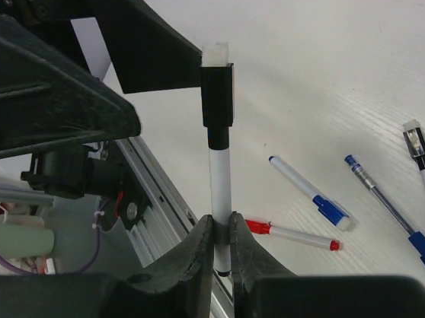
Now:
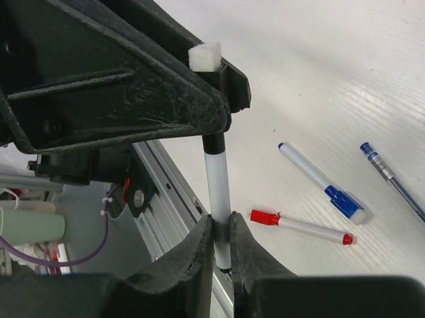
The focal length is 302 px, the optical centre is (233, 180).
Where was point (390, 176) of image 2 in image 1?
[372, 186]
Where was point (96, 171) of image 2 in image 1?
[90, 183]
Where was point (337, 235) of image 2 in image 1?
[325, 242]
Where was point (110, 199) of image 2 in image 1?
[102, 213]
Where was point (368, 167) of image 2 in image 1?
[351, 178]
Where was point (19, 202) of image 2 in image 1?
[7, 216]
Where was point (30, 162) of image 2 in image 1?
[23, 173]
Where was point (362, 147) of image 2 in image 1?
[346, 159]
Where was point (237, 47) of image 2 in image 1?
hidden
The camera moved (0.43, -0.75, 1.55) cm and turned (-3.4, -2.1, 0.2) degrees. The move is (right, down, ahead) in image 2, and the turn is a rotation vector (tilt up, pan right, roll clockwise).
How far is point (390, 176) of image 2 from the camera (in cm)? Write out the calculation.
In image 1: (372, 186)
Lens distortion: small
Corrected for the turn = (372, 186) rotated by (3.4, 2.1, -0.2) degrees = (386, 168)
Parallax in y = 168 - 176 = -8 px, too small to triangulate
Depth ≈ 22.8 cm
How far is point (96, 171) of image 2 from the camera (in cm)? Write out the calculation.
In image 1: (90, 183)
Lens distortion: small
Corrected for the turn = (90, 183) rotated by (3.4, 2.1, -0.2) degrees = (103, 166)
Parallax in x = 103 - 96 = 7 px, too small to triangulate
Depth ≈ 47.4 cm
